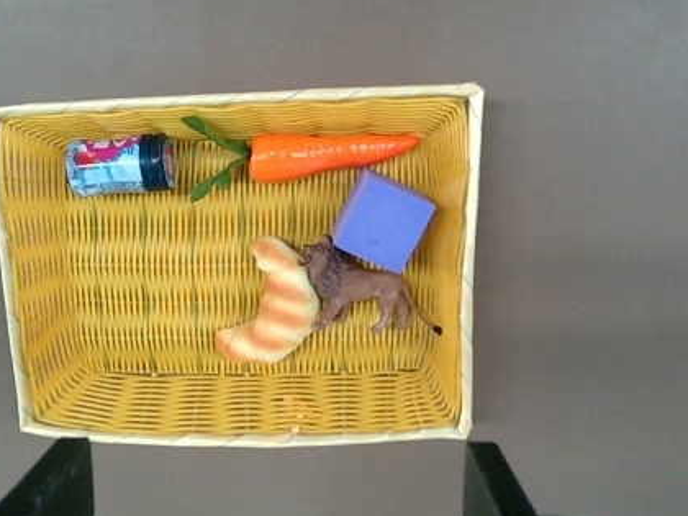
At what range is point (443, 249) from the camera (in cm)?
53.0

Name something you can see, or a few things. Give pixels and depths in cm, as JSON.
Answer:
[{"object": "yellow basket", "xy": [230, 99], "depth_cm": 47.2}]

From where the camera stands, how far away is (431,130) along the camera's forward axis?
0.53 metres

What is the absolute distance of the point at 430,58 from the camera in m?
0.53

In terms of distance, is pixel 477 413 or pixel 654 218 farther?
pixel 477 413

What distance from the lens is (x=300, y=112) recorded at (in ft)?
1.61

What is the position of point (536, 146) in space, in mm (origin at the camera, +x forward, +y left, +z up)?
(543, -165, 96)

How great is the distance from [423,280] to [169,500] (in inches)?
12.87

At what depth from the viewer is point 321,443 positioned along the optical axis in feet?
1.74

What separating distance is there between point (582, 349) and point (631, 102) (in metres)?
0.22

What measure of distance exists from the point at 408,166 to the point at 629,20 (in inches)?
8.59

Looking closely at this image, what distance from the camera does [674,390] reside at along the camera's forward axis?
59.0 centimetres

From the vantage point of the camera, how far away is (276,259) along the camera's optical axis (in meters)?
0.54

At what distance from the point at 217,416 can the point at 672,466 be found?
16.68 inches

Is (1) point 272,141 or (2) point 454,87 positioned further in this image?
(1) point 272,141

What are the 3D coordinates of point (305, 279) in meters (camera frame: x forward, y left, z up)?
(0.541, 0.033, -0.018)

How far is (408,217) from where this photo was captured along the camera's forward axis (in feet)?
1.63

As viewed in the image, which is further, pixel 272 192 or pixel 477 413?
pixel 477 413
